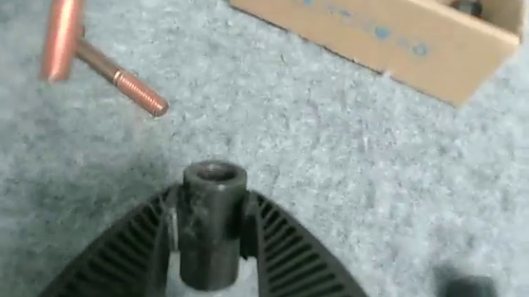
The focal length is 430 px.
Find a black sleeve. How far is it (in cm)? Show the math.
Pixel: (210, 217)
Endpoints: (201, 289), (215, 160)
Apparent size = √((215 - 201)² + (289 - 160)²) = 130 px
Real size ≈ 3.6 cm
Depth = focal length × real size / apparent size = 430 × 3.6 / 130 = 11.9 cm
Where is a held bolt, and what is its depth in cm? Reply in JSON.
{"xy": [66, 2], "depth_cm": 12.6}
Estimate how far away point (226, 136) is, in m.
0.211
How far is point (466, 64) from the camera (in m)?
0.225
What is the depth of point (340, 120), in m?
0.228
